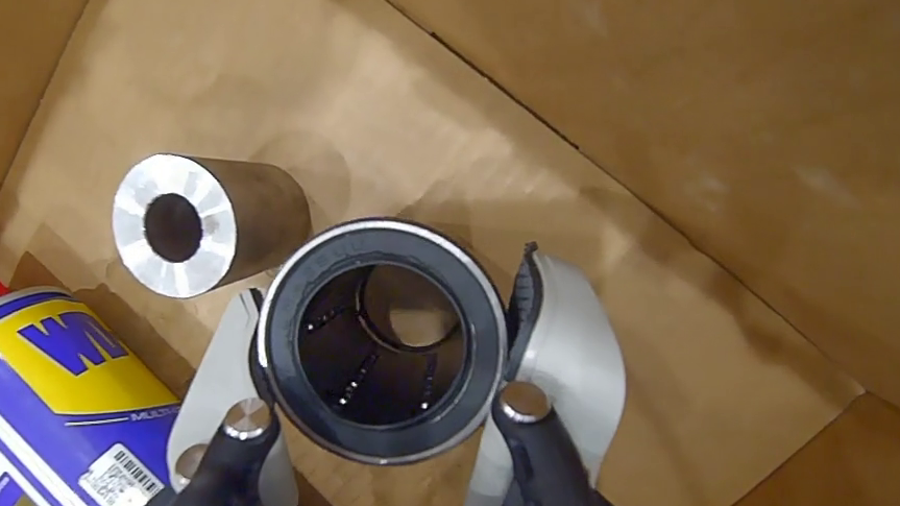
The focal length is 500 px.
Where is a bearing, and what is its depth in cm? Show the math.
Pixel: (469, 389)
Edge pixels: (333, 452), (432, 230)
Size in pixels = sqrt((432 - 333)^2 + (452 - 230)^2) = 243 px
Actual size: about 4.8 cm
Distance = focal length * actual size / size in pixels = 500 * 4.8 / 243 = 9.9 cm
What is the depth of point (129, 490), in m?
0.144
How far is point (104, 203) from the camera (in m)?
0.192
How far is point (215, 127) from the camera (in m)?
0.176
